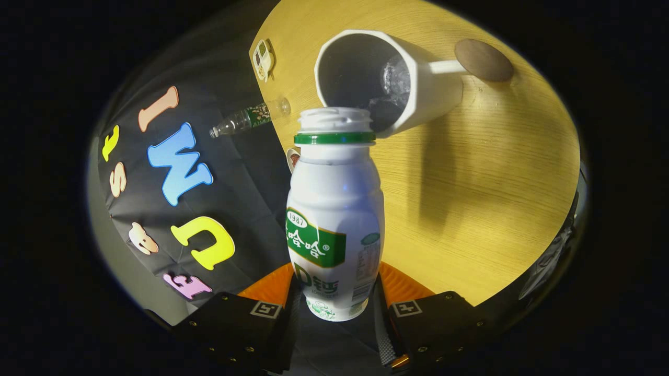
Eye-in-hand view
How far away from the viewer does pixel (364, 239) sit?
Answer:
7.9 cm
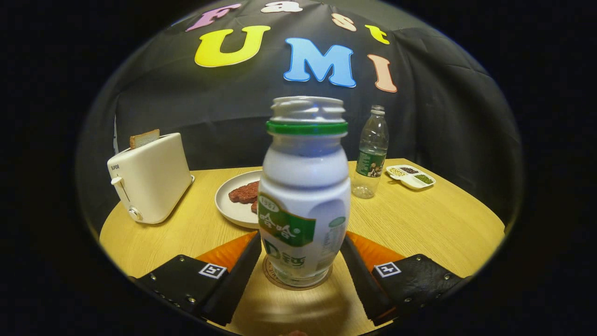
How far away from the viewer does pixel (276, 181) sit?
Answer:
7.1 cm
